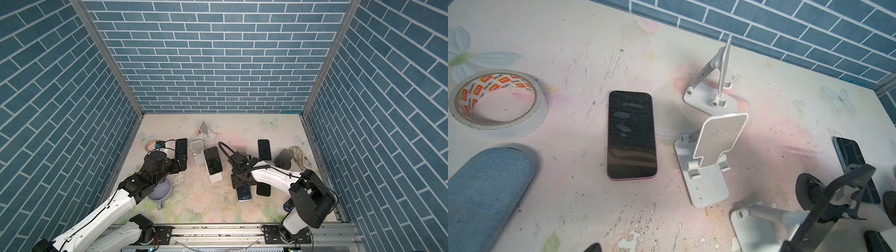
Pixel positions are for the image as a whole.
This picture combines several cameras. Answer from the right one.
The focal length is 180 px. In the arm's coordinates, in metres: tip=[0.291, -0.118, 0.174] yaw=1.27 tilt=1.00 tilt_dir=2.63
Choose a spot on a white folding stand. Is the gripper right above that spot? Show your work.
White folding stand: pixel (706, 170)
Where the gripper would land: (646, 251)
Gap right in the picture ≈ 0.085 m
Gap up in the picture ≈ 0.109 m
Picture right, in the arm's axes = (cos(yaw), sin(yaw)) = (cos(1.27), sin(1.27)) = (0.296, 0.955)
Picture up, in the arm's axes = (-sin(yaw), cos(yaw)) = (-0.955, 0.296)
Move = gap right × picture right + gap up × picture up = 0.085 × (0.296, 0.955) + 0.109 × (-0.955, 0.296) = (-0.079, 0.113) m
Goal = tip + move = (0.291, -0.118) + (-0.079, 0.113) = (0.212, -0.005) m
Length of the move = √((-0.079)² + 0.113²) = 0.138 m
Lined up (within 0.02 m)? 0.138 ≥ 0.02, so no
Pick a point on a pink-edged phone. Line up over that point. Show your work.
Pink-edged phone: pixel (631, 134)
Where the gripper would land: (646, 251)
Gap right in the picture ≈ -0.042 m
Gap up in the picture ≈ 0.153 m
Picture right, in the arm's axes = (cos(yaw), sin(yaw)) = (cos(1.27), sin(1.27)) = (0.296, 0.955)
Picture up, in the arm's axes = (-sin(yaw), cos(yaw)) = (-0.955, 0.296)
Move = gap right × picture right + gap up × picture up = -0.042 × (0.296, 0.955) + 0.153 × (-0.955, 0.296) = (-0.159, 0.005) m
Goal = tip + move = (0.291, -0.118) + (-0.159, 0.005) = (0.132, -0.113) m
Length of the move = √((-0.159)² + 0.005²) = 0.159 m
Already lined up (within 0.02 m)? 0.159 ≥ 0.02, so no
